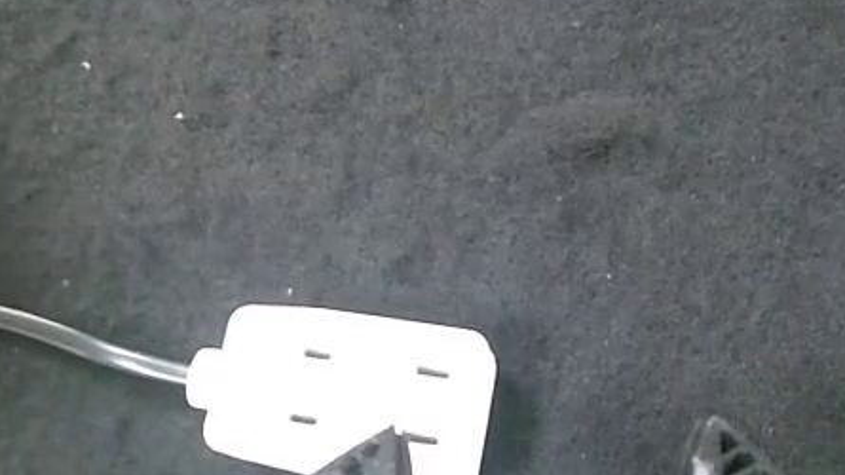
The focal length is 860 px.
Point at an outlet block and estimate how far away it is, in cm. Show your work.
Position in the image: (344, 396)
Endpoints: (191, 366), (488, 420)
Size in pixels = sqrt((488 - 191)^2 + (420 - 366)^2) = 302 px
True size: about 5.8 cm
Depth = focal length * true size / size in pixels = 860 * 5.8 / 302 = 16.5 cm
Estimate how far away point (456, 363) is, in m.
0.149
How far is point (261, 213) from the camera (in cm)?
18.1
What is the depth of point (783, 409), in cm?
16.0
